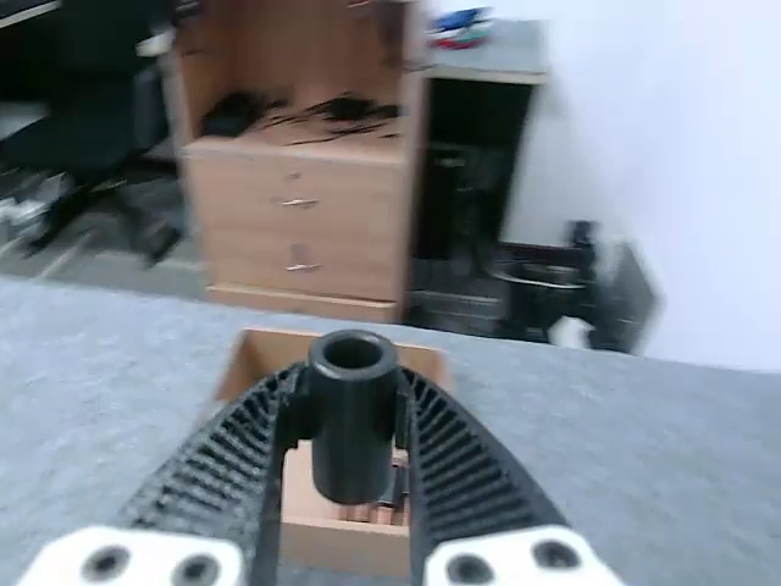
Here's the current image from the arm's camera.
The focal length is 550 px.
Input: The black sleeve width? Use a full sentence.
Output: The breadth of the black sleeve is about 1.8 cm.
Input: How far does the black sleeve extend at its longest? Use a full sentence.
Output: The true length of the black sleeve, not its pixel size, is 4.3 cm.
